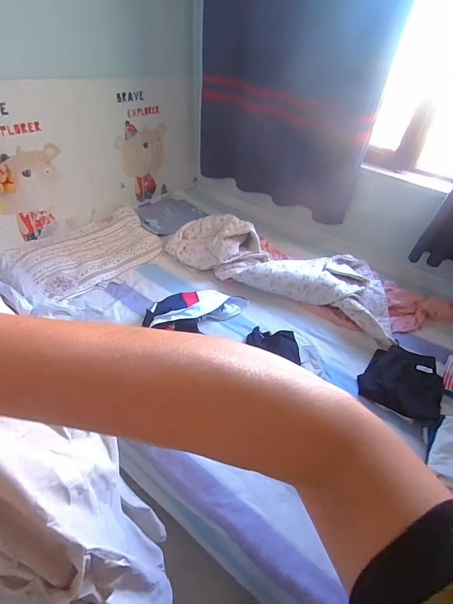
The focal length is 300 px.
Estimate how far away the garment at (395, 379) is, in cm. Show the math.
Edges: (357, 376), (440, 405)
True size: about 32.3 cm
Apparent size = sqrt((440 - 357)^2 + (405 - 376)^2) = 88 px
Depth = focal length * true size / apparent size = 300 * 32.3 / 88 = 110.1 cm
